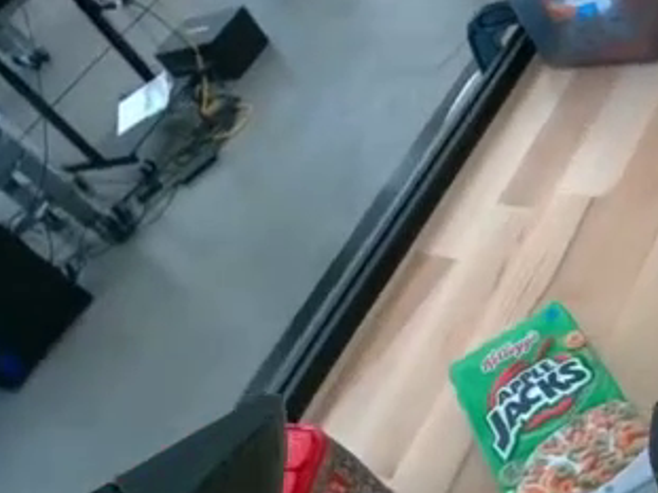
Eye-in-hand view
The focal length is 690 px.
Depth to the surface at <58, 132>, please. Answer in centimetres. Use a full sentence. Answer: The image puts the surface at <58, 132> at a depth of 349cm.
Seen from the camera, which is farther off, the surface at <267, 28> or the surface at <360, 94>? Use a full sentence. Answer: Of the pair the surface at <267, 28> and the surface at <360, 94>, the one farther out is the surface at <267, 28>.
Estimate the distance from the camera to the surface at <288, 187>. Answer in centimetres. Tell me briefly. Answer: The depth of the surface at <288, 187> is 255cm.
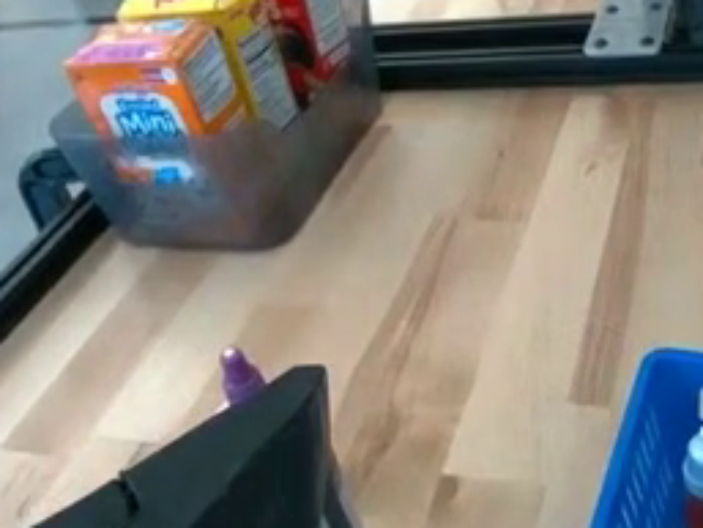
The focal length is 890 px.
Depth to the surface at <351, 17>, please. Answer in centimetres. Use a full sentence. Answer: The image puts the surface at <351, 17> at a depth of 57cm.
Seen from the camera, which is farther off, the surface at <559, 25> or the surface at <170, 436>? Use a full sentence. Answer: Of the pair the surface at <559, 25> and the surface at <170, 436>, the one farther out is the surface at <559, 25>.
Estimate the distance from the camera to the surface at <633, 436>. Answer in centimetres. Tell me briefly. Answer: The depth of the surface at <633, 436> is 28cm.
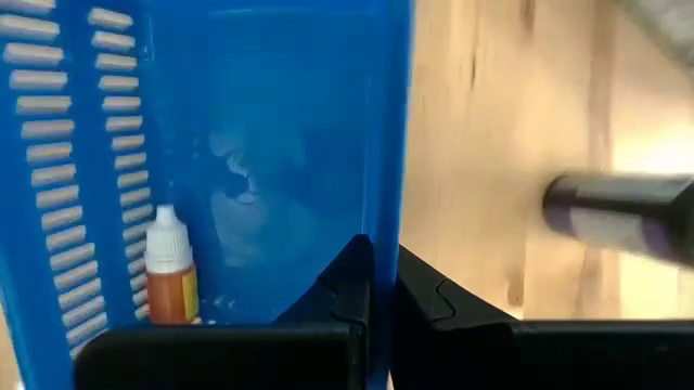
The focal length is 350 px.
Depth to the surface at <554, 313>, please. Answer in centimetres. Use a full sentence. Answer: The image puts the surface at <554, 313> at a depth of 19cm.
Seen from the camera, which is farther off, the surface at <320, 73> or the surface at <646, 230>? Use a full sentence. Answer: Of the pair the surface at <320, 73> and the surface at <646, 230>, the one farther out is the surface at <320, 73>.
Estimate the distance from the camera to the surface at <192, 168>. Answer in centimetres. Tell me briefly. Answer: The depth of the surface at <192, 168> is 17cm.
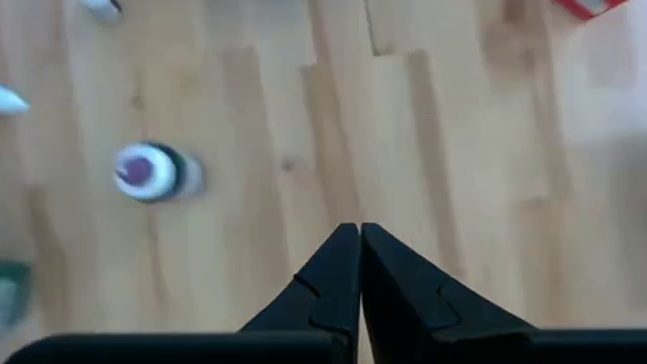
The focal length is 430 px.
Depth to the surface at <296, 46>, please. Answer in centimetres. Use a full sentence. Answer: The image puts the surface at <296, 46> at a depth of 33cm.
Estimate the distance from the camera to the surface at <43, 215>. Answer in centimetres. Tell me briefly. Answer: The depth of the surface at <43, 215> is 31cm.
